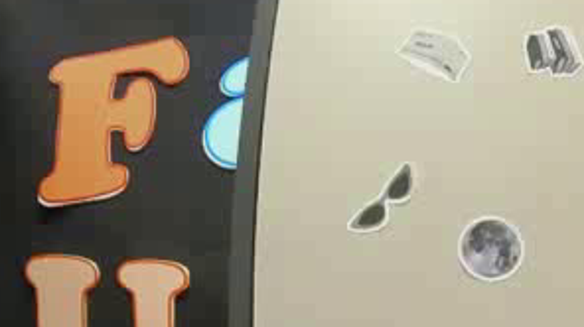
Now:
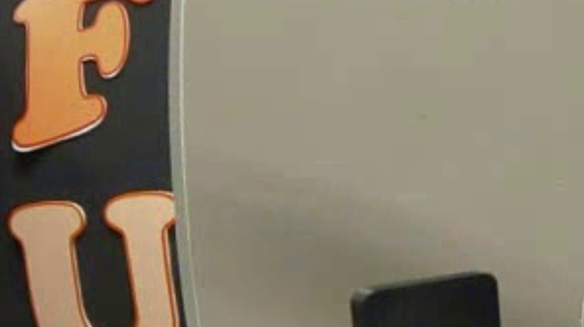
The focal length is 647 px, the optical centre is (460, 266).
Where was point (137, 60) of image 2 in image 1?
[160, 139]
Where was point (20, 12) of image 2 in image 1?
[56, 73]
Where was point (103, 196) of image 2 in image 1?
[118, 258]
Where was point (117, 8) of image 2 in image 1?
[146, 85]
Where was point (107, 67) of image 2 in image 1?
[133, 141]
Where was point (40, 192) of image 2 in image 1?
[58, 244]
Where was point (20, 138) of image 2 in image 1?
[45, 193]
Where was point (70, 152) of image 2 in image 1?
[90, 213]
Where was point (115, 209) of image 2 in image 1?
[128, 272]
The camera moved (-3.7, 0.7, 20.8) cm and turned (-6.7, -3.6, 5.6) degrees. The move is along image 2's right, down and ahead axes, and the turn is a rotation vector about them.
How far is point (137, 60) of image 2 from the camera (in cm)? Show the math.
Same point in image 1: (160, 139)
Lens distortion: too large to triangulate
Depth by eye: about 75.3 cm
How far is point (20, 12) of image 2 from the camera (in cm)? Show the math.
Same point in image 1: (56, 73)
Lens distortion: too large to triangulate
Depth by eye: about 75.5 cm
